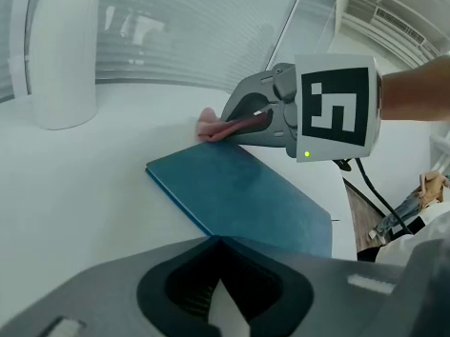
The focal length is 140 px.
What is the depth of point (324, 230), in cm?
15.8
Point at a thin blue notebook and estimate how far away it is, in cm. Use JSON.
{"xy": [225, 189], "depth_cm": 15.6}
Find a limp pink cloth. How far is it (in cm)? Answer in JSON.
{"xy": [212, 128], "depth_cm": 21.2}
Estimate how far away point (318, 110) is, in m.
0.099
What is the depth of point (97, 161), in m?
0.128
